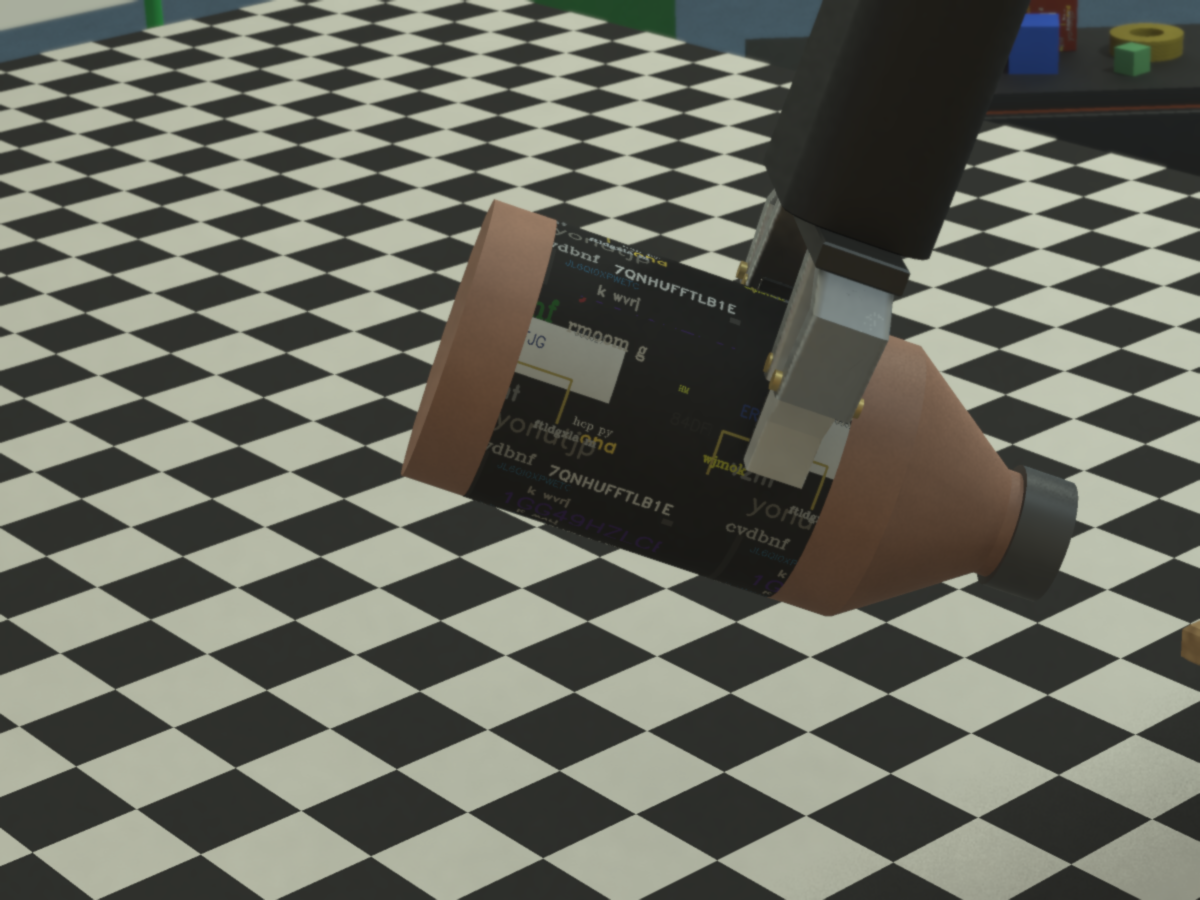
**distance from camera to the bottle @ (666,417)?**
0.614 m

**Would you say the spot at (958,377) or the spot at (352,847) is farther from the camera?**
the spot at (958,377)

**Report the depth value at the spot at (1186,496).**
0.877 m

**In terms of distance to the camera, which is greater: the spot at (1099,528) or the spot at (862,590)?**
the spot at (1099,528)

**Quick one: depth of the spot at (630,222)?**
1.148 m

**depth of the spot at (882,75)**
0.589 m

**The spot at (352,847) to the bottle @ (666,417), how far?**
0.159 m

